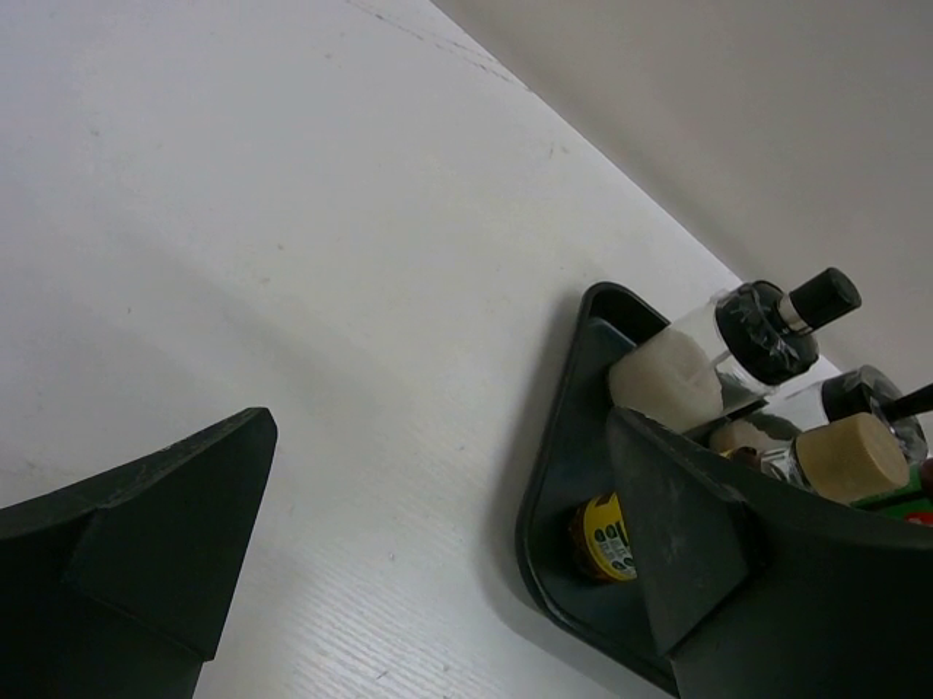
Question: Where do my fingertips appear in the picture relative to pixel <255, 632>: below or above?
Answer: In the picture, the fingertips are above pixel <255, 632>.

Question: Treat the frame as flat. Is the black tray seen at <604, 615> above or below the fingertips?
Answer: In the frame, the black tray seen at <604, 615> is below the fingertips.

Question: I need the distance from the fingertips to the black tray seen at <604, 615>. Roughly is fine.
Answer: Looks like 20 centimetres.

